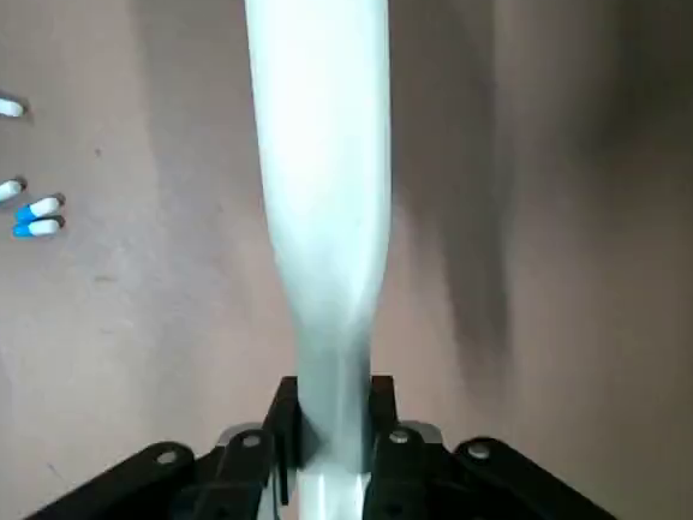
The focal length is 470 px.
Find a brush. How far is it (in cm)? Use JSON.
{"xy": [320, 161], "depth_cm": 10.5}
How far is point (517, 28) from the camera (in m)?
0.212
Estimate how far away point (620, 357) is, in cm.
25.6
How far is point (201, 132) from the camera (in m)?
0.222
